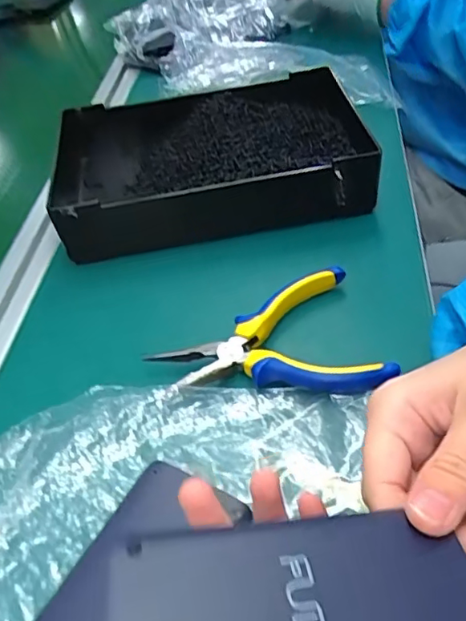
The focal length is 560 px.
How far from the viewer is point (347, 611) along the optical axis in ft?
0.54

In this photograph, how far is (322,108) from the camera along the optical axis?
1.735 ft

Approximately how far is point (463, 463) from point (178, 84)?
0.52 metres

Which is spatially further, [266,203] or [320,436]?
[266,203]

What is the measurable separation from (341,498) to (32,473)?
17.7 cm

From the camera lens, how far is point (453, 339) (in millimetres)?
287

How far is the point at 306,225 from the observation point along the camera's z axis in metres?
0.46

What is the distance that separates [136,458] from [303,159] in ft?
0.95

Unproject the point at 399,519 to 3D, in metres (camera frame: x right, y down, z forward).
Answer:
(0.058, 0.073, 0.191)

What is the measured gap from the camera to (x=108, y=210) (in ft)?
1.39

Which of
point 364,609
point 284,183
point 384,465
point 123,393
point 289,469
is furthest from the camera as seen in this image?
point 284,183

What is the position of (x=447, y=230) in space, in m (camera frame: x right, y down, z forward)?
(0.311, -0.116, 0.803)

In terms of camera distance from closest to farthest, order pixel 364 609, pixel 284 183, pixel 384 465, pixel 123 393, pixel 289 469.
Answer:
pixel 364 609
pixel 384 465
pixel 289 469
pixel 123 393
pixel 284 183

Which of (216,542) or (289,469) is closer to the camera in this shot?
(216,542)

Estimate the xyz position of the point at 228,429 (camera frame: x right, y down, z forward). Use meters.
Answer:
(-0.002, 0.072, 0.336)

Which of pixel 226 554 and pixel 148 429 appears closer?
pixel 226 554

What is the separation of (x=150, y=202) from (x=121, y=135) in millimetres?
144

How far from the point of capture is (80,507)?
31.4 centimetres

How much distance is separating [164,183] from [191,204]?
7.8 cm

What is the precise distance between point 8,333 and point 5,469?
11.8cm

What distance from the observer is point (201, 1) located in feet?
2.55

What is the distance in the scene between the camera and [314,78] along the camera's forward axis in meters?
0.52

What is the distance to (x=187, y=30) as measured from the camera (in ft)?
2.32
